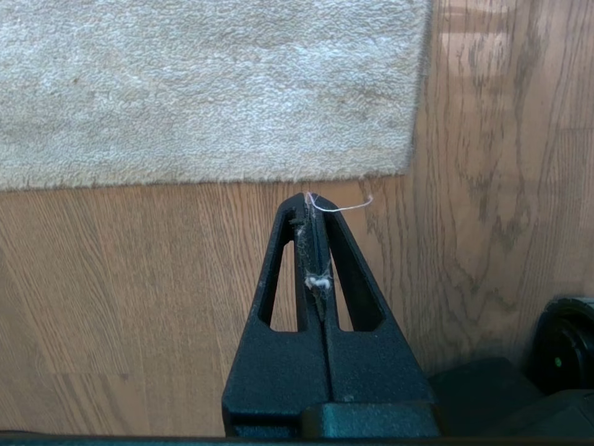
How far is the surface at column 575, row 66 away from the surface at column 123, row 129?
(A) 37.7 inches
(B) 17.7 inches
(B) 17.7 inches
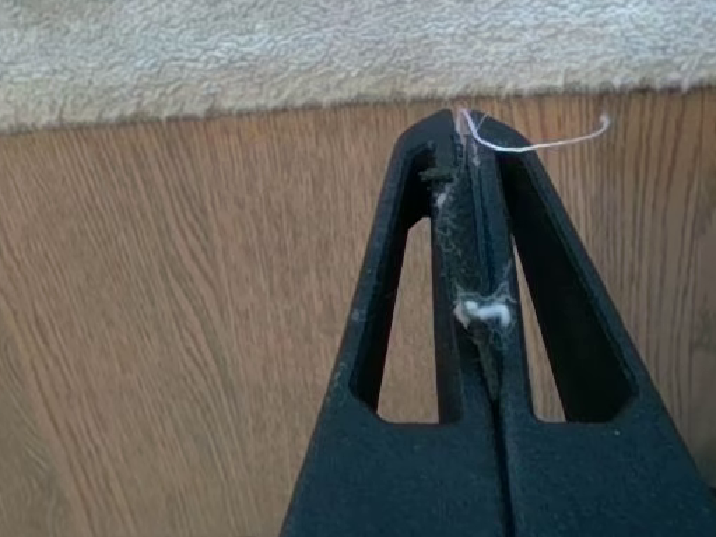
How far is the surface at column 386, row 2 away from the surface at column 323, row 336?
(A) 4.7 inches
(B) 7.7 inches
(B) 7.7 inches
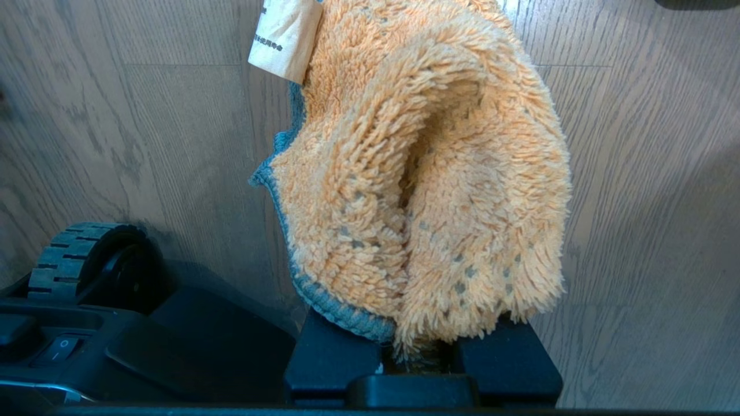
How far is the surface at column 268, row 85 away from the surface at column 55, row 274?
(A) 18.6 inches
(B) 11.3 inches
(B) 11.3 inches
